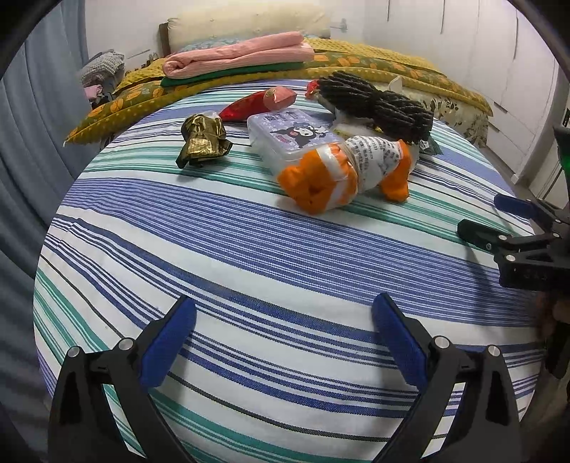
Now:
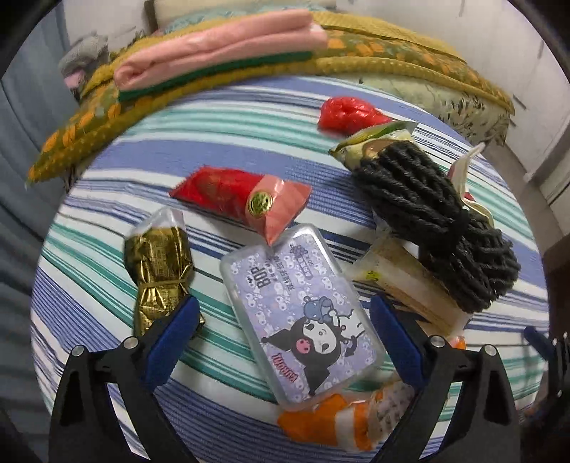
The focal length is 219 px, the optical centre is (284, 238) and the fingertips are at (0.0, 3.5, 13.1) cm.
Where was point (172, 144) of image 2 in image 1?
[204, 107]
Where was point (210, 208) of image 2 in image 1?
[239, 117]
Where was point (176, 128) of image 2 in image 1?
[206, 101]
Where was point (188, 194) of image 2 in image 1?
[224, 113]
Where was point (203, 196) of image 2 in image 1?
[234, 112]
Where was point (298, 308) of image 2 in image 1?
[290, 125]
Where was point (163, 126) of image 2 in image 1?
[195, 101]
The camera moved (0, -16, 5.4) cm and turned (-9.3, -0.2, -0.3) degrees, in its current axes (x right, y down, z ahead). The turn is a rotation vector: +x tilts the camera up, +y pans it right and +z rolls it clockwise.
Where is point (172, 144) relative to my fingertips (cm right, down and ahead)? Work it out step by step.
Match in image 1: (204, 107)
Lens distortion: too large to triangulate
Depth ≈ 20.8 cm
Right of the camera ≈ -12.6 cm
Down from the camera ≈ -10.6 cm
From the fingertips = (right, down, depth) - fingertips = (-12.6, -10.6, 20.8) - (0.0, 3.5, 13.1) = (-12.6, -14.1, 7.7) cm
Is that point where the fingertips would close? no
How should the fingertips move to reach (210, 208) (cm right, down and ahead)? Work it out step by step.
Match in image 1: (239, 117)
Lens distortion: too large to triangulate
Depth ≈ 15.2 cm
Right of the camera ≈ -5.4 cm
Down from the camera ≈ -2.2 cm
From the fingertips = (right, down, depth) - fingertips = (-5.4, -2.2, 15.2) - (0.0, 3.5, 13.1) = (-5.4, -5.7, 2.1) cm
Is that point where the fingertips would close? no
